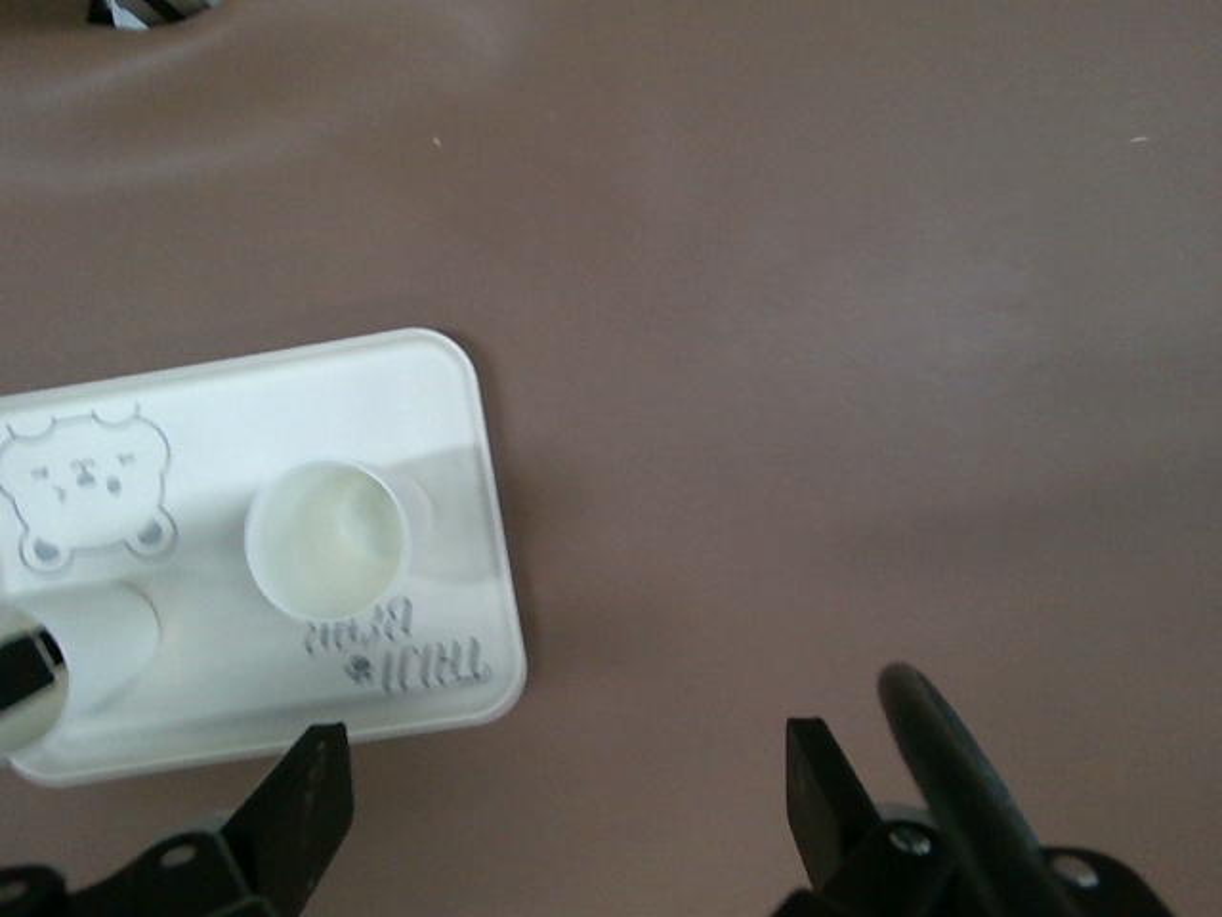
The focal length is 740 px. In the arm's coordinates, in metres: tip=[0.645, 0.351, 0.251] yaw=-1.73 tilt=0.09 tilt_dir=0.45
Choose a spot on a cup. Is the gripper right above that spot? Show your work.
Cup: at (337, 530)
Where the gripper would land: (615, 549)
Offset right in the picture: about -0.157 m
Offset up in the picture: about 0.012 m
Picture right, in the arm's axes = (cos(yaw), sin(yaw)) = (cos(-1.73), sin(-1.73)) = (-0.159, -0.987)
Picture up, in the arm's axes = (-sin(yaw), cos(yaw)) = (0.987, -0.159)
Move = offset right * picture right + offset up * picture up = -0.157 * (-0.159, -0.987) + 0.012 * (0.987, -0.159) = (0.037, 0.153) m
Target = tip + move = (0.645, 0.351) + (0.037, 0.153) = (0.682, 0.504) m
Distance to move = sqrt(0.037^2 + 0.153^2) = 0.157 m
Lined up (within 0.02 m)? 0.157 >= 0.02, so no
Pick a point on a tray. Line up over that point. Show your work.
Tray: at (239, 677)
Where the gripper would land: (615, 549)
Offset right in the picture: about -0.216 m
Offset up in the picture: about -0.072 m
Picture right, in the arm's axes = (cos(yaw), sin(yaw)) = (cos(-1.73), sin(-1.73)) = (-0.159, -0.987)
Picture up, in the arm's axes = (-sin(yaw), cos(yaw)) = (0.987, -0.159)
Move = offset right * picture right + offset up * picture up = -0.216 * (-0.159, -0.987) + (-0.072) * (0.987, -0.159) = (-0.037, 0.225) m
Target = tip + move = (0.645, 0.351) + (-0.037, 0.225) = (0.608, 0.576) m
Distance to move = sqrt((-0.037)^2 + 0.225^2) = 0.228 m
Lined up before the move (within 0.02 m)? 0.228 >= 0.02, so no
